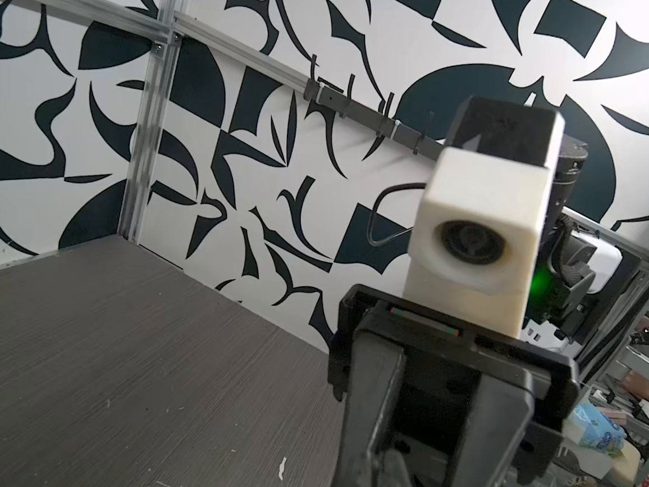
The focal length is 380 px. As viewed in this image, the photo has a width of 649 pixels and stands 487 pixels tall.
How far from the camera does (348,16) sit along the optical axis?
2.328 ft

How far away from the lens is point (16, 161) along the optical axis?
0.689 meters

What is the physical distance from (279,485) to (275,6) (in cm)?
76.5

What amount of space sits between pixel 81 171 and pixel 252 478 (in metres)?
0.632

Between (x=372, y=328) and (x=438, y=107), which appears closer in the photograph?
(x=372, y=328)

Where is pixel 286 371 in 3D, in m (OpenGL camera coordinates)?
(-0.064, -0.225, -0.712)

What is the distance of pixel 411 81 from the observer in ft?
2.277

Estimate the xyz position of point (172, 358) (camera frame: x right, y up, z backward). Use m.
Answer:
(-0.242, -0.177, -0.647)

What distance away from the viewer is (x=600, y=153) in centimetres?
61.0

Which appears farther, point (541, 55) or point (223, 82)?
point (223, 82)

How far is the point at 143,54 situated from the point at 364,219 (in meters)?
0.531

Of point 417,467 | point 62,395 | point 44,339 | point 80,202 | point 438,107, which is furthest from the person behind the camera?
point 80,202

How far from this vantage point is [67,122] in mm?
737

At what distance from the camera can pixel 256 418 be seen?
0.595 m

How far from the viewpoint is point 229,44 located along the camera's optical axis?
0.775m

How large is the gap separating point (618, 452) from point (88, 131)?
1257 mm

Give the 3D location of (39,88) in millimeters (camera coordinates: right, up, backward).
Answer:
(-443, 227, -675)

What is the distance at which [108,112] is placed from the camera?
31.52 inches

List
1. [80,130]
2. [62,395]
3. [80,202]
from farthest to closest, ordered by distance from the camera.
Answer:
[80,202]
[80,130]
[62,395]

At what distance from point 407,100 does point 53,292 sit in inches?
27.10

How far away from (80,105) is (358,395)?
0.800 meters

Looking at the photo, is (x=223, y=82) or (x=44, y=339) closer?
(x=44, y=339)

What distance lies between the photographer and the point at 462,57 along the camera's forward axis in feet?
2.154
